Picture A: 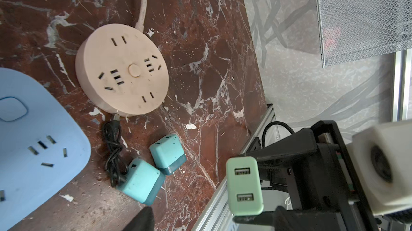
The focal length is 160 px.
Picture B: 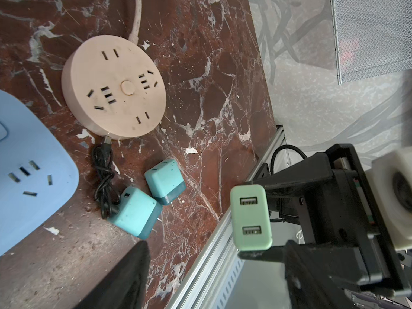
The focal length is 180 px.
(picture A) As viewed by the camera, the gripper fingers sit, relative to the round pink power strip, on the right.
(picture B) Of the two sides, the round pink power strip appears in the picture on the left.
